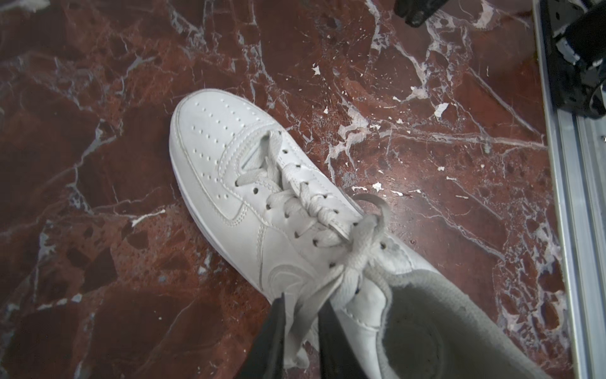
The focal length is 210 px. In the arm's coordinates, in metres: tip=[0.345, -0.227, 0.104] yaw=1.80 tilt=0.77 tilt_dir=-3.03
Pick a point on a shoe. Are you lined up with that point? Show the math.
Shoe: at (287, 228)
Spot straight below the gripper: (300, 311)
Gap right in the image ~ -0.005 m
Gap up in the image ~ 0.036 m
Image right, in the arm's axes = (cos(yaw), sin(yaw)) = (cos(1.80), sin(1.80)) = (-0.227, 0.974)
Image up, in the arm's axes = (-sin(yaw), cos(yaw)) = (-0.974, -0.227)
Move = gap right * image right + gap up * image up = -0.005 * (-0.227, 0.974) + 0.036 * (-0.974, -0.227) = (-0.034, -0.013) m
Target = tip + move = (0.345, -0.227) + (-0.034, -0.013) = (0.311, -0.240) m
Distance to move = sqrt((-0.034)**2 + (-0.013)**2) = 0.036 m
Lined up (within 0.02 m)? 0.036 >= 0.02, so no
